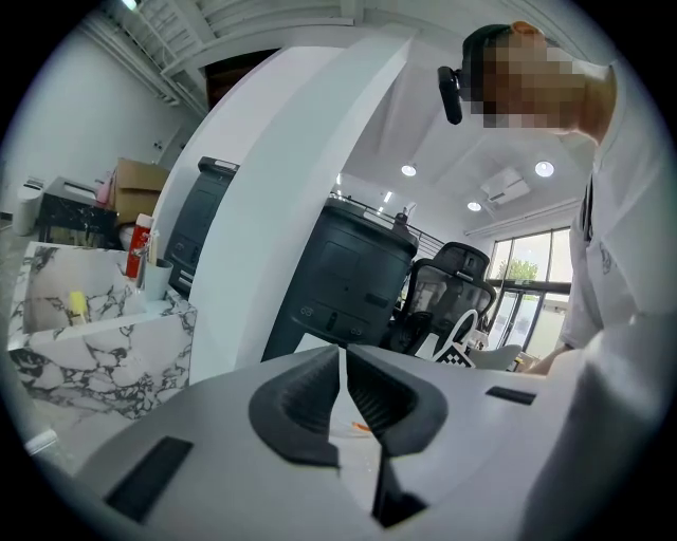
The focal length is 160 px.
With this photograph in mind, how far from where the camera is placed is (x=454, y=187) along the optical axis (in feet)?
14.940

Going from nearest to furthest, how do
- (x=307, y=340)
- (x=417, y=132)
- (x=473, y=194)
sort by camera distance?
(x=307, y=340) < (x=417, y=132) < (x=473, y=194)

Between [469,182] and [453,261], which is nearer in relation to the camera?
[453,261]

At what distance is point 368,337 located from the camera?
649 millimetres

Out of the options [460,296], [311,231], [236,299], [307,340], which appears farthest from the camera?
[460,296]

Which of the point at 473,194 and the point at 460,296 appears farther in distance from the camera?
the point at 473,194

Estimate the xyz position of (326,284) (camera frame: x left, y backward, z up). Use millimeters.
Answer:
(43, -633, -68)

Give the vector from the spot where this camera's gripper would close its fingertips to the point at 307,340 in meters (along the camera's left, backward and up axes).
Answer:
(0.107, -0.389, -0.190)

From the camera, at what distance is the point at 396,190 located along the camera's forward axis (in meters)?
5.562

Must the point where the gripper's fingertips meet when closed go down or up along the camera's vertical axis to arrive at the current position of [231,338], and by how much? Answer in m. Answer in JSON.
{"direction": "down", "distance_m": 0.131}

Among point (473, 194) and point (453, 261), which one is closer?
point (453, 261)

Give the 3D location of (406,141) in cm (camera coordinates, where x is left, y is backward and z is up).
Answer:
(-224.1, -411.9, 409.8)

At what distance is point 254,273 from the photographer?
348mm

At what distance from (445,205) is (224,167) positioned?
6.811 m

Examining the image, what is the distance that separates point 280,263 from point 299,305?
0.267m

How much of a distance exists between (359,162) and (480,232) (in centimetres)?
544.6

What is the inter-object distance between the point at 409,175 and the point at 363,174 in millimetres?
1755

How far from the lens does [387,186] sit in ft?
18.275

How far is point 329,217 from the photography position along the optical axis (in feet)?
2.091

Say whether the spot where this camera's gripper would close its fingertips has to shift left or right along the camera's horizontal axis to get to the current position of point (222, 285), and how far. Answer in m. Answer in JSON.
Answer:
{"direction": "left", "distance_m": 0.296}

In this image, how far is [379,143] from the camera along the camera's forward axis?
4.670m

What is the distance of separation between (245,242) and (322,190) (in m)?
0.285

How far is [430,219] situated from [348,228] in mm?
6186

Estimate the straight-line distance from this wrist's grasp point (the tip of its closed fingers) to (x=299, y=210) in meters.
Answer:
0.361

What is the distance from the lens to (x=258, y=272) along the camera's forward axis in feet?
1.140

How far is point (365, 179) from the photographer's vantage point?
18.763ft

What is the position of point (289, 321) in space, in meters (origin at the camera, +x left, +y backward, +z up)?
(0.197, -0.626, -0.224)
